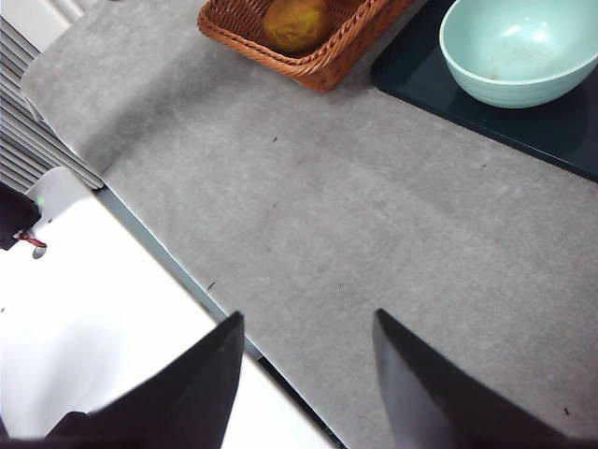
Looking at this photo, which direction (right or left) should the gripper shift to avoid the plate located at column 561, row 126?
Left.
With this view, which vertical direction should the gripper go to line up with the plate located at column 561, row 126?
Up.
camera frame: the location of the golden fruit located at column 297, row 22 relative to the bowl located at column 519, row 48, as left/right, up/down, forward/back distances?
19.3 cm left, 5.0 cm up, 5.8 cm forward.
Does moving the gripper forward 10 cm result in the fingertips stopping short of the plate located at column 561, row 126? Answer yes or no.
Yes.
